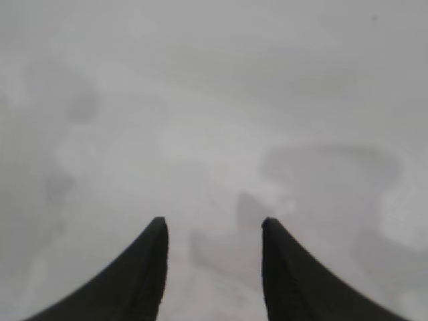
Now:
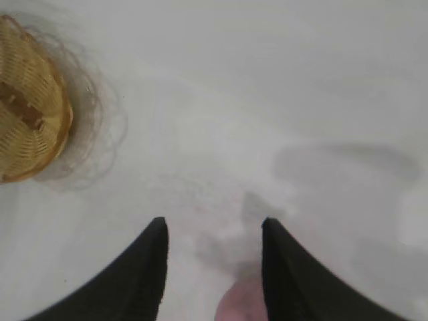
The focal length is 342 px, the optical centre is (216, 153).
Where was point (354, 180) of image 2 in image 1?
[320, 245]
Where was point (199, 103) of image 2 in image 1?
[167, 169]
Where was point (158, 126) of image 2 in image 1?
[128, 194]
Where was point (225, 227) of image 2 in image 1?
[199, 296]
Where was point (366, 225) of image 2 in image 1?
hidden
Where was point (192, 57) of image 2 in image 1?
[159, 123]
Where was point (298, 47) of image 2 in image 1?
[258, 113]
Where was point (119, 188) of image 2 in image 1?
[91, 260]
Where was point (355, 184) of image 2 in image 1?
[320, 249]
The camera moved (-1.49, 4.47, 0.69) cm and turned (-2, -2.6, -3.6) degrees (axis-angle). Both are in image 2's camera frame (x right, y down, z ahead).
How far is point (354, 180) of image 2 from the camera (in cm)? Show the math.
Same point in image 1: (320, 245)
Lens distortion: small
With the camera's turn undone = (320, 245) rotated by (2, 2.6, 3.6) degrees = (330, 240)
Disparity in y = 240 - 180 = 60 px
Pixels from centre = 240 - 153 = 87 px
Depth = (focal length * move down - pixels from centre * move ahead) / disparity = (342 * 4.47 - 87 * 0.69) / 60 = (1528.74 - 60.03) / 60 = 1468.71 / 60 = 24.5 cm
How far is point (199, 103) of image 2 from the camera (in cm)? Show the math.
Same point in image 1: (167, 169)
Lens distortion: small
With the camera's turn undone = (167, 169) rotated by (2, 2.6, 3.6) degrees = (182, 154)
Disparity in y = 154 - 103 = 51 px
Pixels from centre = 154 - 153 = 1 px
Depth = (focal length * move down - pixels from centre * move ahead) / disparity = (342 * 4.47 - 1 * 0.69) / 51 = (1528.74 - 0.69) / 51 = 1528.05 / 51 = 30.0 cm
